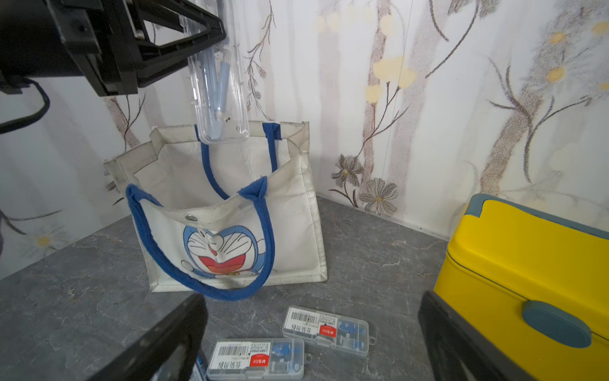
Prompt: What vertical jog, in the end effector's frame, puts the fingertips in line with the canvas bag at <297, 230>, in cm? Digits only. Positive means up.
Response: -11.9

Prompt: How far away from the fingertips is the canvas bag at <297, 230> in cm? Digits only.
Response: 23.9

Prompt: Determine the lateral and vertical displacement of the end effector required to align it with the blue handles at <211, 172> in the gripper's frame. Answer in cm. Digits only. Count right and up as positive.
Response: [-19.9, -8.2]

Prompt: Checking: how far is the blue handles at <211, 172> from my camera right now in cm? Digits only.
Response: 43.0

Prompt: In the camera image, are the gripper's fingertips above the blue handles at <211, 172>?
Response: no

